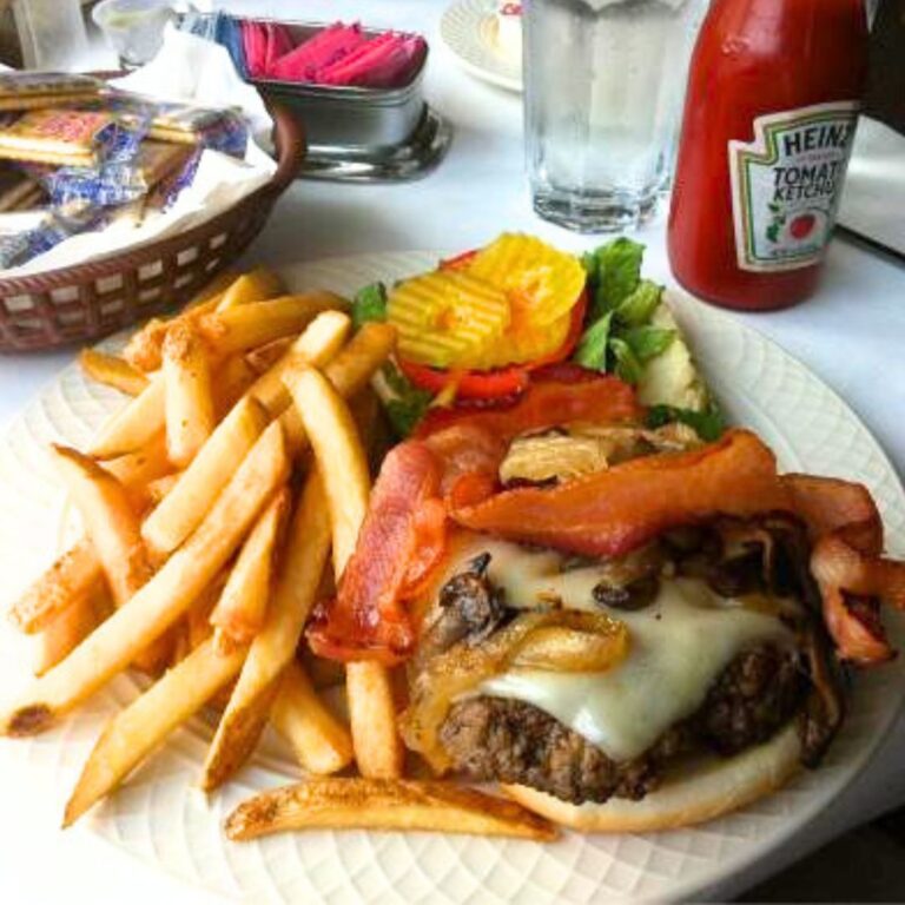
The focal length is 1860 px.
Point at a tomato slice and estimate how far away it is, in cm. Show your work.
Location: (497, 376)
Edges: (417, 385), (580, 334)
Apparent span = √((580 - 417)² + (385 - 334)²) = 171 px
Physical span ≈ 6.0 cm
Depth = focal length × physical span / apparent span = 1860 × 6.0 / 171 = 65.3 cm
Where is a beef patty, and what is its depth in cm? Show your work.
Location: (600, 775)
Edges: (455, 765), (801, 698)
Apparent span = √((801 - 455)² + (765 - 698)²) = 352 px
Physical span ≈ 9.5 cm
Depth = focal length × physical span / apparent span = 1860 × 9.5 / 352 = 50.2 cm
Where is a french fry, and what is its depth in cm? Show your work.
Location: (347, 528)
Edges: (318, 372), (382, 775)
Apparent span = √((382 - 318)² + (775 - 372)²) = 408 px
Physical span ≈ 12.3 cm
Depth = focal length × physical span / apparent span = 1860 × 12.3 / 408 = 56.1 cm
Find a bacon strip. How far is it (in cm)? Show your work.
Location: (638, 499)
Edges: (458, 522), (774, 473)
Apparent span = √((774 - 458)² + (522 - 473)²) = 320 px
Physical span ≈ 9.1 cm
Depth = focal length × physical span / apparent span = 1860 × 9.1 / 320 = 52.9 cm
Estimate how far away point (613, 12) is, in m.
0.729
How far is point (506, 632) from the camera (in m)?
0.507
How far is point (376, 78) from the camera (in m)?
0.820
